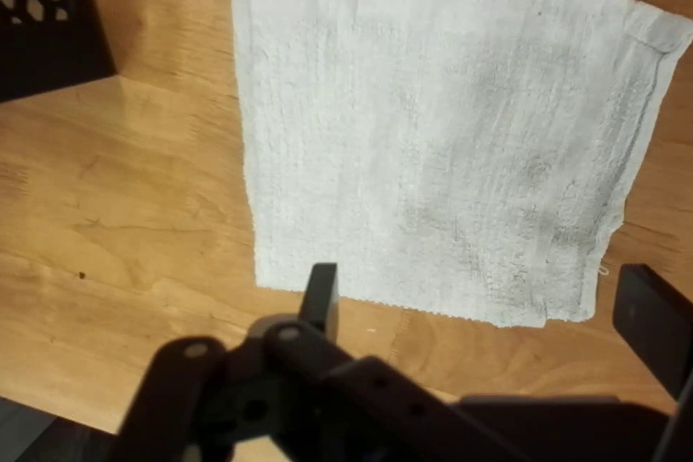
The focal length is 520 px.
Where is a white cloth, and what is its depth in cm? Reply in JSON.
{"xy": [452, 83], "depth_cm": 27.7}
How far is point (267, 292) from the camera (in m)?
0.352
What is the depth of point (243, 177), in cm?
31.8
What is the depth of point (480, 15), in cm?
26.0
